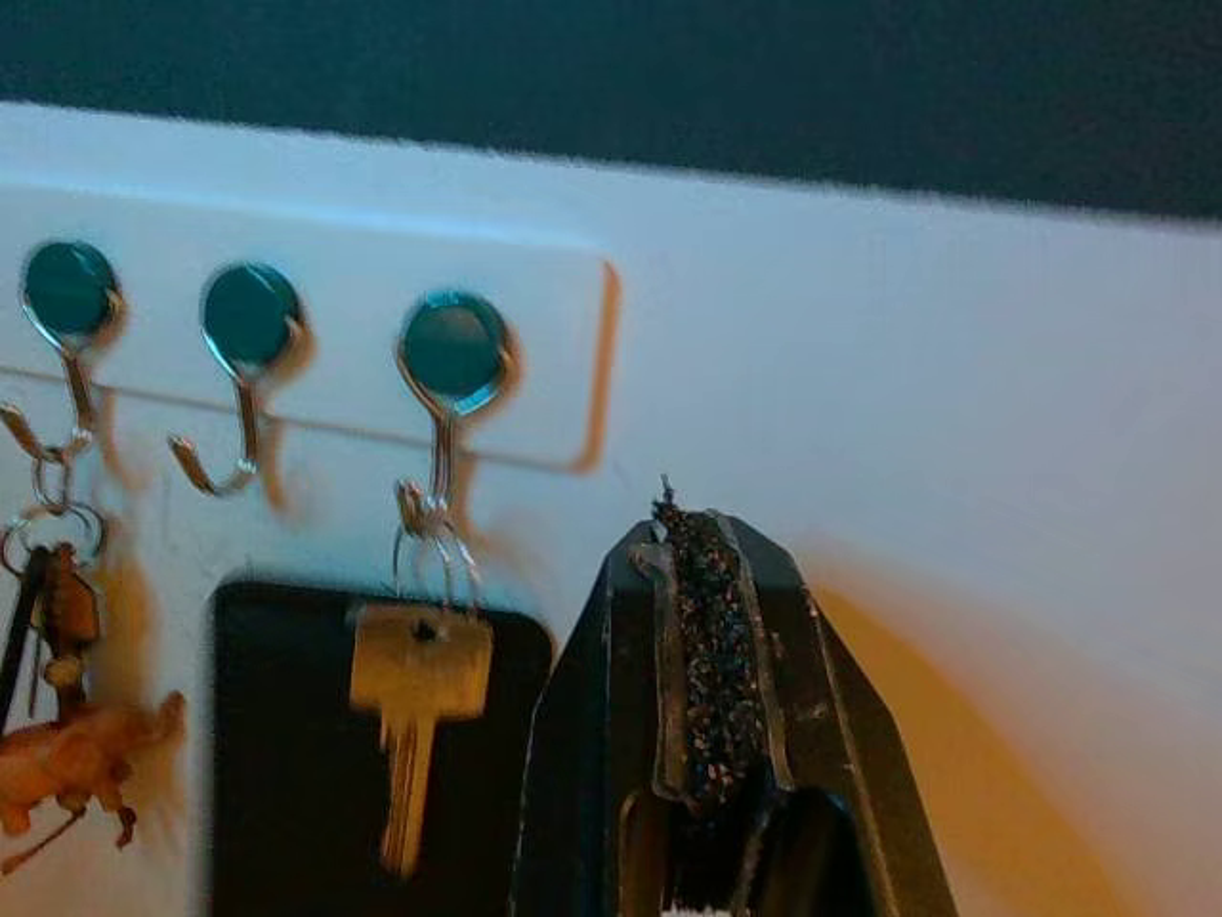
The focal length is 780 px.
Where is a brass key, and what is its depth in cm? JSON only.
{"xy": [415, 707], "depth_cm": 13.7}
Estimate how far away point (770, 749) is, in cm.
6.8
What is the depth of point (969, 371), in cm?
12.3
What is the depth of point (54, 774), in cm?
15.2
